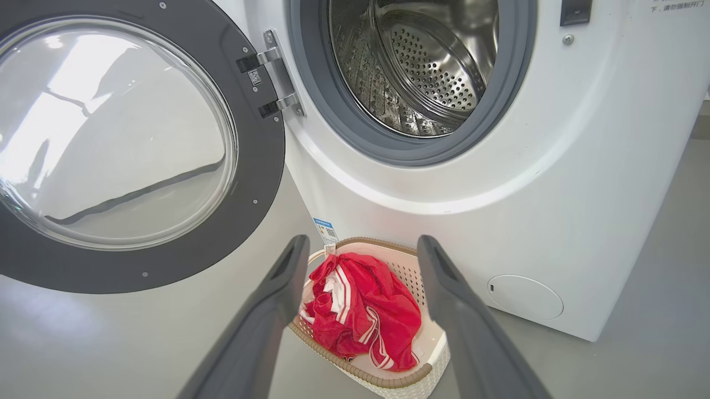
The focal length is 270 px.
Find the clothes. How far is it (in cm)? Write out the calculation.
Location: (360, 310)
Opposite edges: (313, 295), (421, 323)
Apparent size = sqrt((421 - 313)**2 + (323 - 295)**2) = 112 px
True size ~ 19.2 cm
Distance = focal length * true size / apparent size = 270 * 19.2 / 112 = 46.3 cm
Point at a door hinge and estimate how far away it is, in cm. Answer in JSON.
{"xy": [280, 75], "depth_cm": 42.8}
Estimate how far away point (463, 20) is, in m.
0.480
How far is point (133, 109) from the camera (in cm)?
35.9
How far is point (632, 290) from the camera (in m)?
0.424
